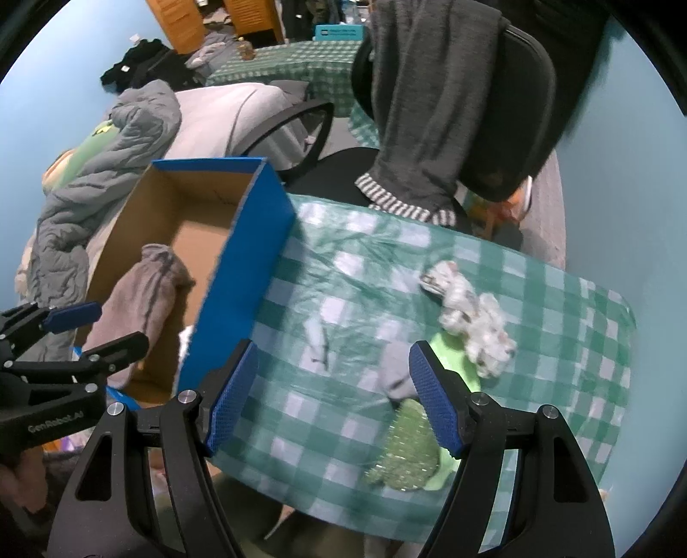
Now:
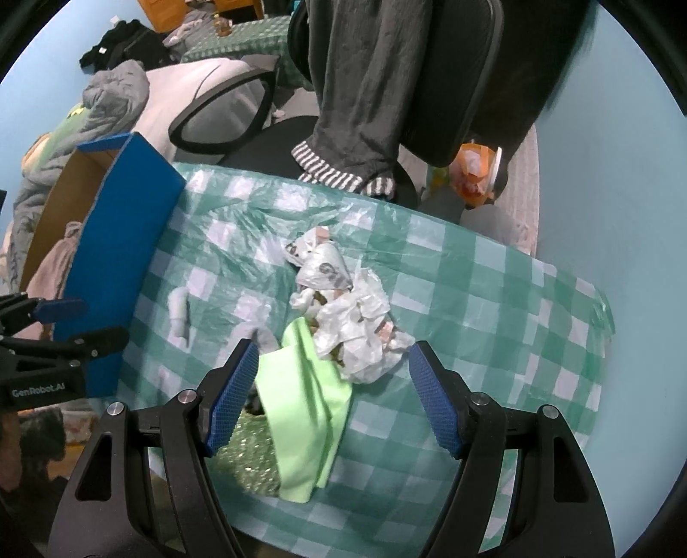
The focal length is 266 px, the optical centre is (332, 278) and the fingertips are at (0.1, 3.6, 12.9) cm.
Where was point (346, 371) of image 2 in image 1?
[484, 369]
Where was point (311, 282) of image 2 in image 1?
[459, 305]
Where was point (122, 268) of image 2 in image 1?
[245, 297]
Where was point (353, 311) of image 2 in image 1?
[488, 324]
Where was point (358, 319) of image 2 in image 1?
[492, 330]
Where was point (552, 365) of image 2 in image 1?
[597, 354]
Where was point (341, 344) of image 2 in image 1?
[482, 350]
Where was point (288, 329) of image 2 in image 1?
[432, 345]
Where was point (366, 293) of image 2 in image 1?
[492, 311]
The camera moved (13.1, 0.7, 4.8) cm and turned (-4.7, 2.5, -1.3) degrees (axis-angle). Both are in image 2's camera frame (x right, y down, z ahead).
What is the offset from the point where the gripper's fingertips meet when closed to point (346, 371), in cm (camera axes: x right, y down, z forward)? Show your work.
Match in image 1: (484, 369)
Lens distortion: too large to triangulate
Depth ≈ 19.1 cm
Right of the camera ≈ 1.0 cm
Down from the camera ≈ 7.0 cm
From the fingertips = (right, down, depth) − fingertips = (1.0, 7.0, 19.1) − (0.1, 3.6, 12.9) = (0.9, 3.4, 6.2) cm
If I closed now, would that point be between the fingertips? no
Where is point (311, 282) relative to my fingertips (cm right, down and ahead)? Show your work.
Match in image 1: (459, 305)
Lens distortion: too large to triangulate
Depth ≈ 20.1 cm
Right of the camera = (x − centre x) × depth / focal length = (311 − 332) × 20.1 / 266 = -1.6 cm
Down from the camera = (y − centre y) × depth / focal length = (282 − 278) × 20.1 / 266 = 0.3 cm
From the fingertips = (right, down, depth) − fingertips = (-1.6, 0.3, 20.1) − (0.1, 3.6, 12.9) = (-1.7, -3.3, 7.2) cm
If I closed now, would that point be between the fingertips? no
